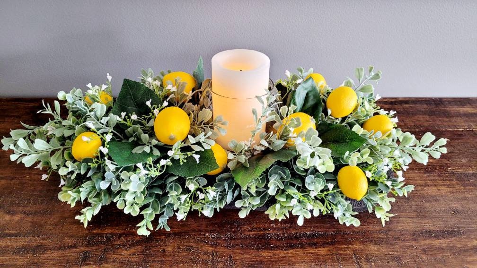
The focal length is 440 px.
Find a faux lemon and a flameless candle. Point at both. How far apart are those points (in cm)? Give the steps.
Faux lemon: at (172, 125), depth ≈ 58.9 cm
Flameless candle: at (238, 90), depth ≈ 59.9 cm
Gap in the image plane ≈ 10.1 cm
Depth gap = 59.9 - 58.9 = 1.0 cm
Total distance = √(gap in the image plane² + depth gap²) = √(10.1² + 1.0²) = 10.1 cm
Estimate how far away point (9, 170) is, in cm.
71.5
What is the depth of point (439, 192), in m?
0.686
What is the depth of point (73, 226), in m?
0.618
